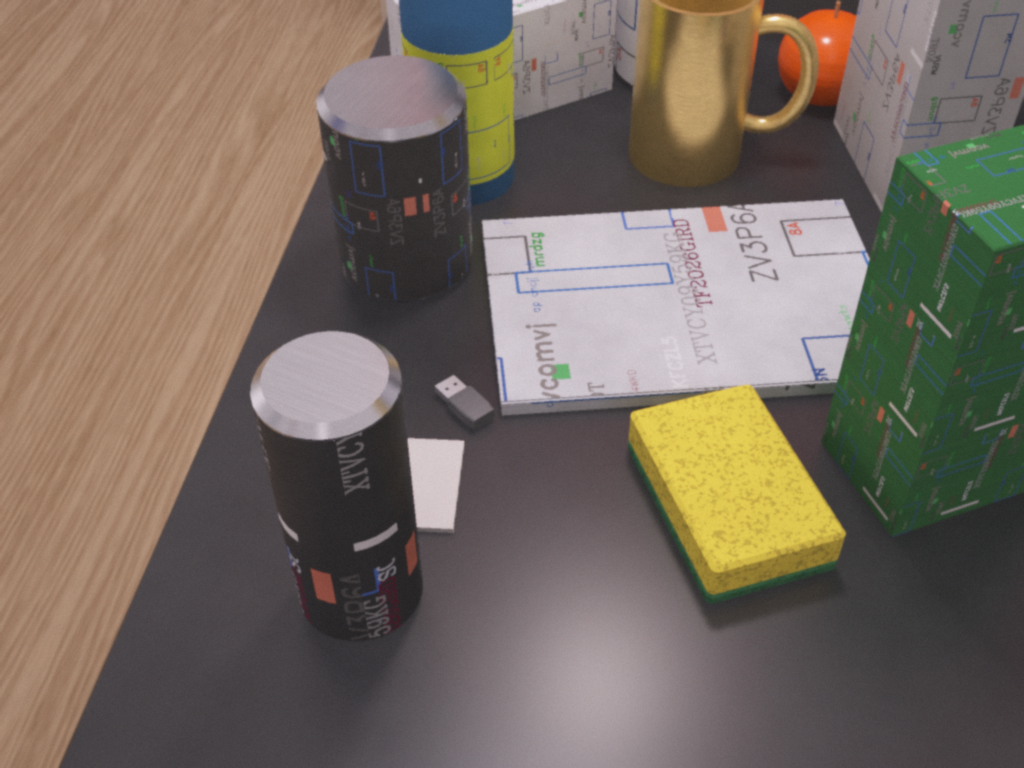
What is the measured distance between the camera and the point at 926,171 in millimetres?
451

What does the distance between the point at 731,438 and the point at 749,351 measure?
0.256 feet

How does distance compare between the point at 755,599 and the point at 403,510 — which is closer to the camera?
the point at 403,510

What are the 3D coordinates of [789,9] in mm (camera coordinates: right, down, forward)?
(255, -344, 1107)

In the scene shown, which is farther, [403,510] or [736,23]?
[736,23]

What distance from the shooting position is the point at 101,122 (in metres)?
2.137

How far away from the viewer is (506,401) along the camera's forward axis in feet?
1.922

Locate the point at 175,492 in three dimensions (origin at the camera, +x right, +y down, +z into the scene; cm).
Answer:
(-43.2, 13.9, 154.7)

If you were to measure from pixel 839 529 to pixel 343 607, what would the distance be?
209mm

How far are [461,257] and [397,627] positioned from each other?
224mm

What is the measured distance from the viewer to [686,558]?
52.6 centimetres

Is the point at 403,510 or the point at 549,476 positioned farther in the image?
the point at 549,476

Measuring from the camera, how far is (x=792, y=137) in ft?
2.475

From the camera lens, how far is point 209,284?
183.0 centimetres

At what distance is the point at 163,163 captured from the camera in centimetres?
204.9

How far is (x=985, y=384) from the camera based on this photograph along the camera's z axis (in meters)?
0.477

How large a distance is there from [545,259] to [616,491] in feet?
0.521

